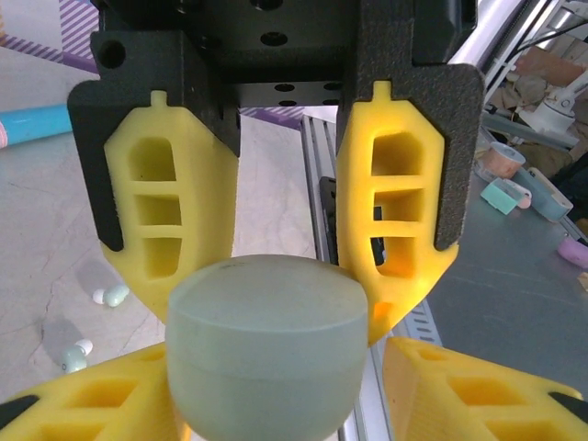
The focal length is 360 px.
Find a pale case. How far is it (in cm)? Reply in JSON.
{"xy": [263, 367], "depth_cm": 5.6}
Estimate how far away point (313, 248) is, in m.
0.437
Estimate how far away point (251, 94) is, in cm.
11.7
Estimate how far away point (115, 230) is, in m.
0.084
